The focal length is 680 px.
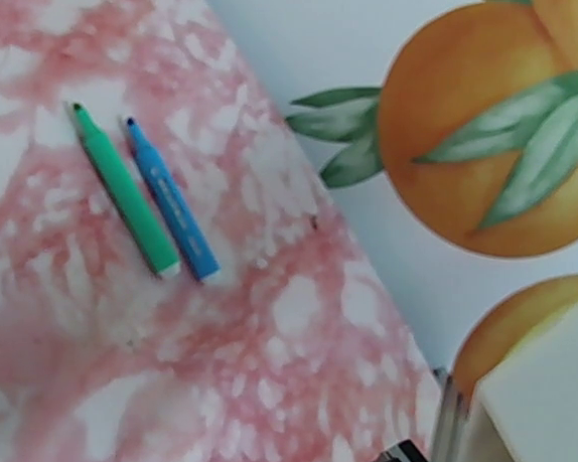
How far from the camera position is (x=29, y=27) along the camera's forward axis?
1.327 feet

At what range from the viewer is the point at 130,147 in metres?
0.441

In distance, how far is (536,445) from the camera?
0.092 m

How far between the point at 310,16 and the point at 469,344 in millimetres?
398

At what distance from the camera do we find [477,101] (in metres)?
0.647

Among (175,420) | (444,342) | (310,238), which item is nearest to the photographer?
(175,420)

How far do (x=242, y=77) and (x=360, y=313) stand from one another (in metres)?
0.247

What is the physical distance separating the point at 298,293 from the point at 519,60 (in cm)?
31.5

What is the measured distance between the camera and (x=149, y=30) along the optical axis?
0.530 meters

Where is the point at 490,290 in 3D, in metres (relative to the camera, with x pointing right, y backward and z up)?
(0.221, -0.721, -0.061)

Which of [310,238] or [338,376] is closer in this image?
[338,376]

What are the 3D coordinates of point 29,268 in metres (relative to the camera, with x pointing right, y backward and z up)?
(-0.130, -0.327, -0.018)

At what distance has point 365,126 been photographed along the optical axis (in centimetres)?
69.0

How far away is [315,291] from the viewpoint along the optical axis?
1.883ft

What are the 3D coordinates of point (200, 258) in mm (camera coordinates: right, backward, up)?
(-56, -435, -17)

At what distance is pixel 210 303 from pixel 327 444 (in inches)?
5.73

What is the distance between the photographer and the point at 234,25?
684 millimetres

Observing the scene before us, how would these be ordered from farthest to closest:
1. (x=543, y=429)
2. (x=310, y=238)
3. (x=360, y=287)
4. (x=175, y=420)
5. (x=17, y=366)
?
(x=360, y=287) → (x=310, y=238) → (x=175, y=420) → (x=17, y=366) → (x=543, y=429)

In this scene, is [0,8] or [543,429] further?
[0,8]

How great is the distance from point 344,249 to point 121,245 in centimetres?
30.7

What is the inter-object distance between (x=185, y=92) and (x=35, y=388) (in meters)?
0.299

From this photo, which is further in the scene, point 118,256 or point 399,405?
point 399,405

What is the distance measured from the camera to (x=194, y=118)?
52.7 cm
